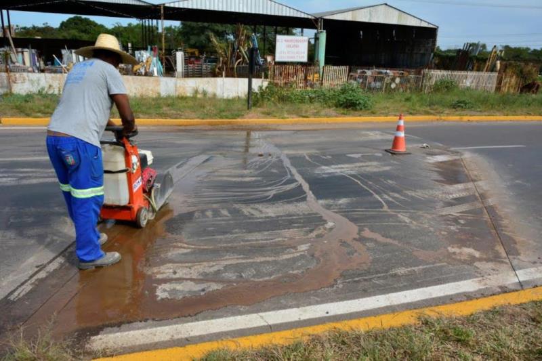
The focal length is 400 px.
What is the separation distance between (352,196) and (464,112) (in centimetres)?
1304

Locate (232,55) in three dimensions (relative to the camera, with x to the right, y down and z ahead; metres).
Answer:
(-1.90, -6.12, 19.72)

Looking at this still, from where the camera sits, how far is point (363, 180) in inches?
250

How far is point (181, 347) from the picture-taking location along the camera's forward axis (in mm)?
2496

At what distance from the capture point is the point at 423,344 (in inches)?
96.9

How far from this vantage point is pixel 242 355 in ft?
7.76

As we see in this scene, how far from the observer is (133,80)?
54.2ft

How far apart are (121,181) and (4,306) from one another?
54.0 inches

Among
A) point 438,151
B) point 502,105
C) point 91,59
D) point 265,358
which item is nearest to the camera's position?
point 265,358

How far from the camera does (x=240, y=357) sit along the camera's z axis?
7.71 ft

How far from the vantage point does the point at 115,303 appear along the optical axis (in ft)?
9.78

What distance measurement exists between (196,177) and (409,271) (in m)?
3.66

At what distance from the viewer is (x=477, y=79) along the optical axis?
21.8 m

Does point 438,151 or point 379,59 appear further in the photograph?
point 379,59

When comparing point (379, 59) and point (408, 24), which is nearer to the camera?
point (408, 24)

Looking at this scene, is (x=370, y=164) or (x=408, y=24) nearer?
(x=370, y=164)

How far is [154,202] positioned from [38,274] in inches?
54.6

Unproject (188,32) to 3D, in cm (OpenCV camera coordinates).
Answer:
(-1189, -2143, 5834)

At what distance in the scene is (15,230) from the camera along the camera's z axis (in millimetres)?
4188

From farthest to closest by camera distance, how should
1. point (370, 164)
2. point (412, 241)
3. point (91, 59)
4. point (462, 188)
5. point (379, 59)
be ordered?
1. point (379, 59)
2. point (370, 164)
3. point (462, 188)
4. point (412, 241)
5. point (91, 59)

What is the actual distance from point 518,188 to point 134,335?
19.8 feet

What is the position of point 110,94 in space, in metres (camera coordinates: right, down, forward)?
(-1.29, -0.69, 3.24)

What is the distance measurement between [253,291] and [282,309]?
0.34m
